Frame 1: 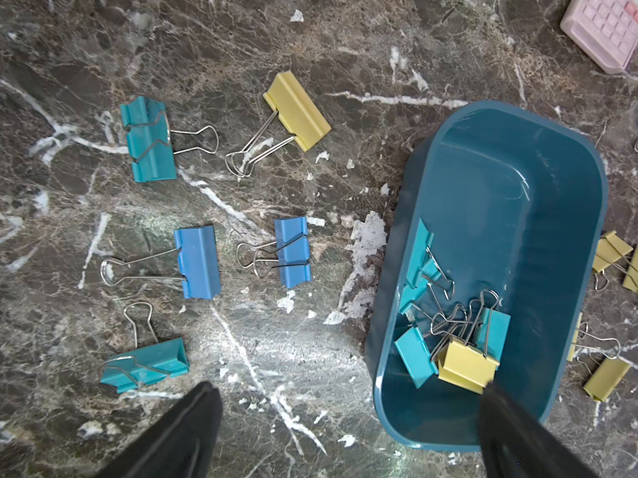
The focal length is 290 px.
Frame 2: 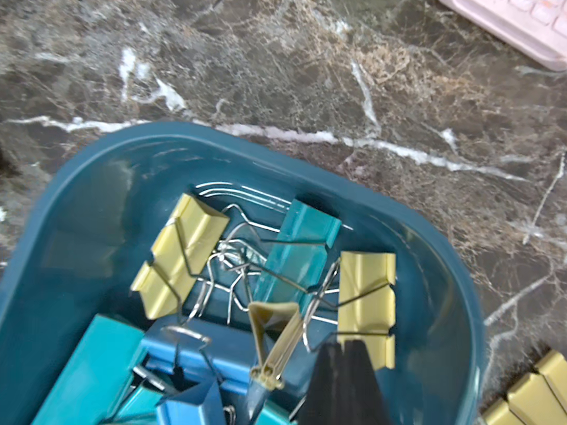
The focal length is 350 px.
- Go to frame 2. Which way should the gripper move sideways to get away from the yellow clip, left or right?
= right
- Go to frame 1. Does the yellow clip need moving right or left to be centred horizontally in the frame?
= left
